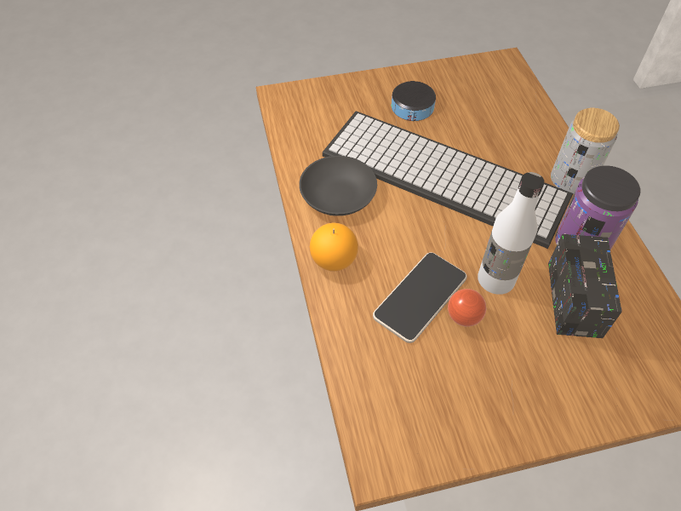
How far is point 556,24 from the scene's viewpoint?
2.520 metres

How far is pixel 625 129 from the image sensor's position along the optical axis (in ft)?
7.093

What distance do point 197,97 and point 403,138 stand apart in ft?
4.309

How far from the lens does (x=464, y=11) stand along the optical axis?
8.436ft

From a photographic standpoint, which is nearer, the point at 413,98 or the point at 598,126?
the point at 598,126

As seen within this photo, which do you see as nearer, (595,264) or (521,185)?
(521,185)

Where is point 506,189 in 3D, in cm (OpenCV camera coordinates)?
(28.9, -11.5, 108.8)

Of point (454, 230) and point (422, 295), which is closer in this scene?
point (422, 295)

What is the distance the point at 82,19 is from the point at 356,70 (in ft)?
3.792

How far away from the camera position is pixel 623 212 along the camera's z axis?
91.1 centimetres

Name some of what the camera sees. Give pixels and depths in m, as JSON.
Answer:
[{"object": "bowl", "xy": [338, 185], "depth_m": 1.111}, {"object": "can", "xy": [413, 100], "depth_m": 1.196}]

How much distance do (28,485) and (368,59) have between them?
1797 mm

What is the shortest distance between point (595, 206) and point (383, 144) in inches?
15.82

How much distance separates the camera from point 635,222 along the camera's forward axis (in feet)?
6.305

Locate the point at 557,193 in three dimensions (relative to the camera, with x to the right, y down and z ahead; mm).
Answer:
(377, -107, 1083)

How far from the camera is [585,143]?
1.006 m

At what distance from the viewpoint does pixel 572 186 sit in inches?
42.60

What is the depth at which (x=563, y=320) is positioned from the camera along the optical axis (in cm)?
91.4
